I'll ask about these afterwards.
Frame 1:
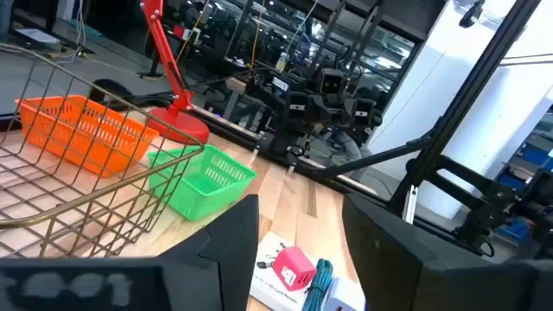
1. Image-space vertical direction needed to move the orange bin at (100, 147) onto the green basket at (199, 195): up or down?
down
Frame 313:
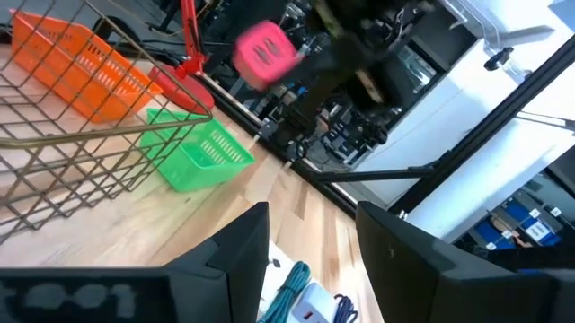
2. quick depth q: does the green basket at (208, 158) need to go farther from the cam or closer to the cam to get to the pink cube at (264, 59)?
closer
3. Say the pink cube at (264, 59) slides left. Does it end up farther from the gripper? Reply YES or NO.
YES
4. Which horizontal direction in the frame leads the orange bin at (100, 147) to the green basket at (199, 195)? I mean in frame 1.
right
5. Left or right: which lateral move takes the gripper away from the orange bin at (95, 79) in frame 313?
right
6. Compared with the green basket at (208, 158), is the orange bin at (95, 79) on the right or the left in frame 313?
left
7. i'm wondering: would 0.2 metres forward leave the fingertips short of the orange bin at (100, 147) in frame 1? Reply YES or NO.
YES
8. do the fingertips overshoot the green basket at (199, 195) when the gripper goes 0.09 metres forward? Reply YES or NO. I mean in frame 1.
NO
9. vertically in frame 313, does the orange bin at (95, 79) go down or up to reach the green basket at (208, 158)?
down
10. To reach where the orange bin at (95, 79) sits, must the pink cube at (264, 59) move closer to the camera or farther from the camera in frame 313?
farther
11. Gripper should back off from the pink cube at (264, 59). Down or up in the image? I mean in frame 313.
down
